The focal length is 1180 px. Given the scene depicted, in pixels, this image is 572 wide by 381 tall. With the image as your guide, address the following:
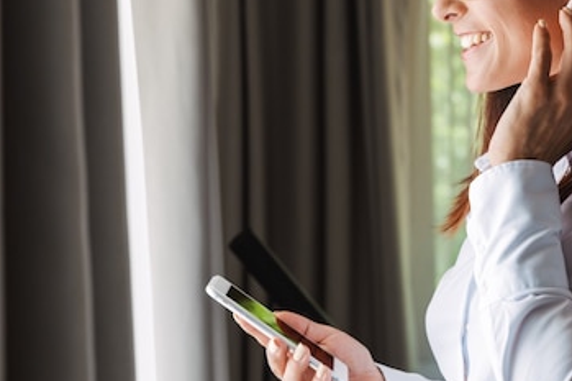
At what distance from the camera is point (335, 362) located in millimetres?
1418

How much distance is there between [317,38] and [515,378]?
2821 mm

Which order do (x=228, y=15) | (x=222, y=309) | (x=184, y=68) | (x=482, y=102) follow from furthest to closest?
(x=228, y=15) → (x=222, y=309) → (x=184, y=68) → (x=482, y=102)

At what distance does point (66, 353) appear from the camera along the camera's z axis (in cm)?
82

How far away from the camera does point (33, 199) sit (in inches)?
32.2

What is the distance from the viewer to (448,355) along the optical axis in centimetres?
119

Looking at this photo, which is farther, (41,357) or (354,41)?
(354,41)

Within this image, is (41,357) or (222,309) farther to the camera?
(222,309)

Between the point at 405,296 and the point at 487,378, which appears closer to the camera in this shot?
the point at 487,378

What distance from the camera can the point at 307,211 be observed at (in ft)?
12.0

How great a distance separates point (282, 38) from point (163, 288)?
1976mm

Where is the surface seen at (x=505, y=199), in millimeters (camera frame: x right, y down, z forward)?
(184, 8, 986)

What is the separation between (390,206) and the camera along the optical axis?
361 centimetres

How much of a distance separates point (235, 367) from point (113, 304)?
262 centimetres

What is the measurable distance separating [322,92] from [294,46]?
0.17 metres

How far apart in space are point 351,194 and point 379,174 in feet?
0.43

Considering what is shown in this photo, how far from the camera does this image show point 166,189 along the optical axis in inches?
73.6

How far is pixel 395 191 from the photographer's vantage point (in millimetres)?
3619

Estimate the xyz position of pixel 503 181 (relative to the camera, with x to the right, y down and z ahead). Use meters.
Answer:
(0.18, -0.01, 1.00)

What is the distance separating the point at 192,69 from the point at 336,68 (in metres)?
1.77

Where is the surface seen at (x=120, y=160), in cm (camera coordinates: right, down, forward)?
(-14, -3, 99)

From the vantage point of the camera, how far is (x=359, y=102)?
3.69m

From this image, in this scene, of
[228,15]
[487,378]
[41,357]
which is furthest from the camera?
[228,15]
